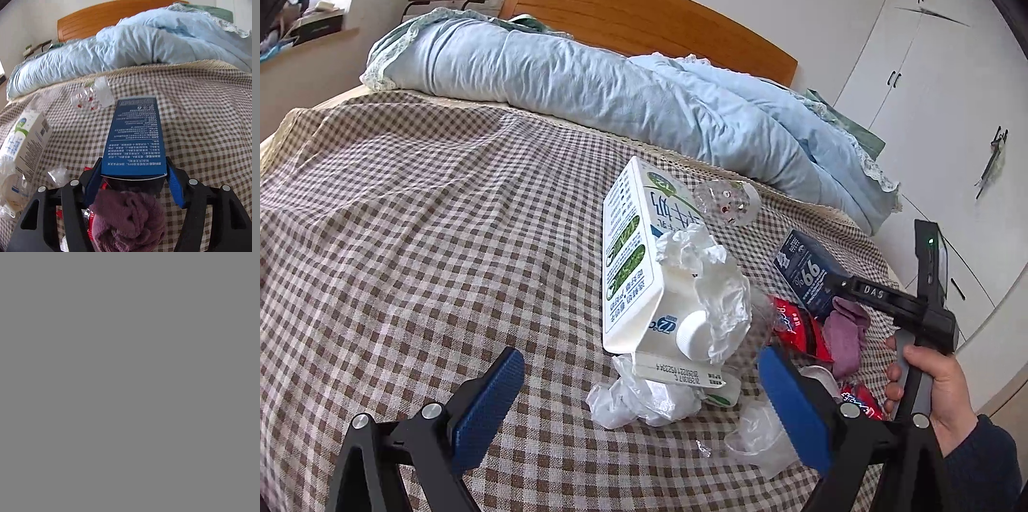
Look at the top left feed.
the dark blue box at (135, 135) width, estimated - 5.7 centimetres
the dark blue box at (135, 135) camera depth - 12.1 centimetres
